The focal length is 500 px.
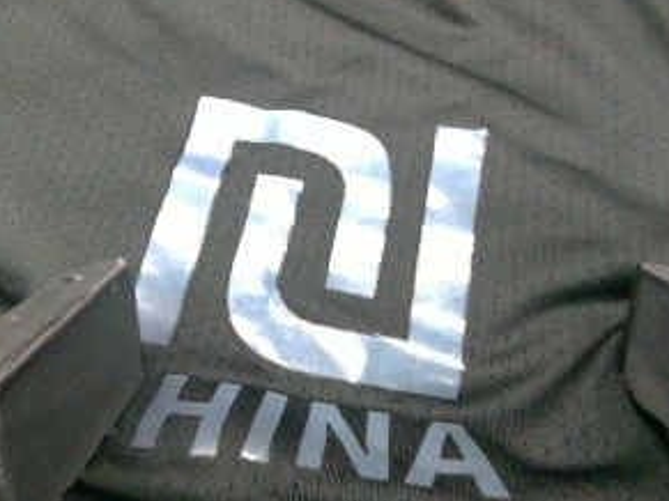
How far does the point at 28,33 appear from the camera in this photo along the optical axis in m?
0.137

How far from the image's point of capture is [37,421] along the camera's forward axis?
2.42 inches

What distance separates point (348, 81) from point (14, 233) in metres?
0.088

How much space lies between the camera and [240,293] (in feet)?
0.326

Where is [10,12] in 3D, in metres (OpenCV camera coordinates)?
(-0.093, -0.068, 0.141)

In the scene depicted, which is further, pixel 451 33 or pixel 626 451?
pixel 451 33

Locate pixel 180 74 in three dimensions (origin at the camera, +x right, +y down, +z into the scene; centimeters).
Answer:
(-4.2, -4.8, 13.4)

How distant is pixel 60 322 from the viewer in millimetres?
66

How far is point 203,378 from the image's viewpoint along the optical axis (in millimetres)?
95

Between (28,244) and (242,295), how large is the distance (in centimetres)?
4.5

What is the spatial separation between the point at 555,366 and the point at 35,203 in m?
0.111

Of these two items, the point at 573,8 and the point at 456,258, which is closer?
the point at 456,258

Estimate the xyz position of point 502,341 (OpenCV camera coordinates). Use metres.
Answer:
(0.032, 0.017, 0.095)

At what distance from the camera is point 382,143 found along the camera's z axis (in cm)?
12.3

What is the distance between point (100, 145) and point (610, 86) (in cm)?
13.3

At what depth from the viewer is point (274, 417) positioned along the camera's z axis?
91 millimetres

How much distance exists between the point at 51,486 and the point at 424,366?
0.062 metres

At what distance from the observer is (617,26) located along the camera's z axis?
14.6 cm

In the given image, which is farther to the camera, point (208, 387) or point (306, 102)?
point (306, 102)

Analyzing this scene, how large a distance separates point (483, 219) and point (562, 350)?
32 mm

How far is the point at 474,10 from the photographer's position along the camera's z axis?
0.479 ft
